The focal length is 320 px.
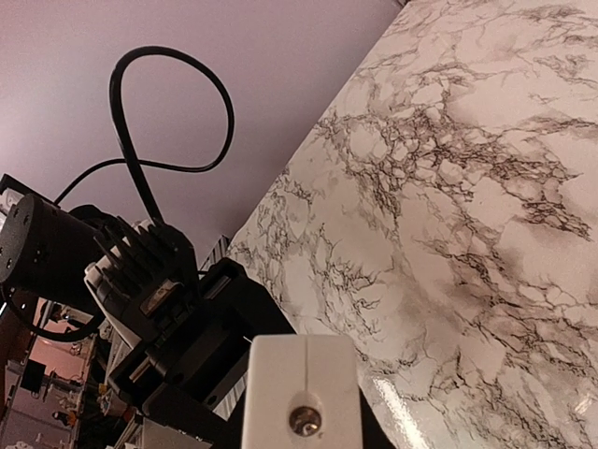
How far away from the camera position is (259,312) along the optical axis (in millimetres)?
159

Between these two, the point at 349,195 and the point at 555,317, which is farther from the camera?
the point at 349,195

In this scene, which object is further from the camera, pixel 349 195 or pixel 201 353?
pixel 349 195

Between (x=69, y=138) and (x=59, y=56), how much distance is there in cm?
18.2

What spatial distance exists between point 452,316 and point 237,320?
180mm

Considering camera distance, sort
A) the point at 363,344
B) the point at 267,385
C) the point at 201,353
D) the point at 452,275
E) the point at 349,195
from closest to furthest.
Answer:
the point at 267,385 → the point at 201,353 → the point at 452,275 → the point at 363,344 → the point at 349,195

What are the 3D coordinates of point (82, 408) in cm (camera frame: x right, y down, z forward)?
(-196.0, 174.1, 222.8)

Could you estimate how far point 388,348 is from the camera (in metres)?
0.275

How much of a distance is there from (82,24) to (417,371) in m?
0.774

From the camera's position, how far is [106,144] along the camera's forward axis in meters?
0.601

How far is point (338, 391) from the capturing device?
6.4 centimetres

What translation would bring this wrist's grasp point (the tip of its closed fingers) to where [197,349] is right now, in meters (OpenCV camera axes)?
(-0.049, 0.012, 0.053)

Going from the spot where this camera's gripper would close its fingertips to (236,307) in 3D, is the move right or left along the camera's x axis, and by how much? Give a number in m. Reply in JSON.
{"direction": "left", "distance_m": 0.030}

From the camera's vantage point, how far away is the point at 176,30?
53.4cm

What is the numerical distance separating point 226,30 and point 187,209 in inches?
15.85

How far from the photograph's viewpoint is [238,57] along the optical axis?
0.593m

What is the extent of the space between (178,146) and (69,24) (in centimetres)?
36.7

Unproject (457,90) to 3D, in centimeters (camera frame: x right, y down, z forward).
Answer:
(20.7, -16.5, 34.3)

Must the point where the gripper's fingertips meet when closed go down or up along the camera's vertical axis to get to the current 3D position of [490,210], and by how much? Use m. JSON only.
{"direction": "up", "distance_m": 0.061}

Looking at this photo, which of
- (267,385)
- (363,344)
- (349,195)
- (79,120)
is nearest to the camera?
(267,385)

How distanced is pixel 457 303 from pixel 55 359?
13.241ft

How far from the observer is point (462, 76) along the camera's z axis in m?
0.346

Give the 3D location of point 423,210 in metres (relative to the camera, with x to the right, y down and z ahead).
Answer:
(0.137, -0.013, 0.316)

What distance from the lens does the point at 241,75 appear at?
24.00 inches

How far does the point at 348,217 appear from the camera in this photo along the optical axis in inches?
16.39

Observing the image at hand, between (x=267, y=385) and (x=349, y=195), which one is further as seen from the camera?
(x=349, y=195)

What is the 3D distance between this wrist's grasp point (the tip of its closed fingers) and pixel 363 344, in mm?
227
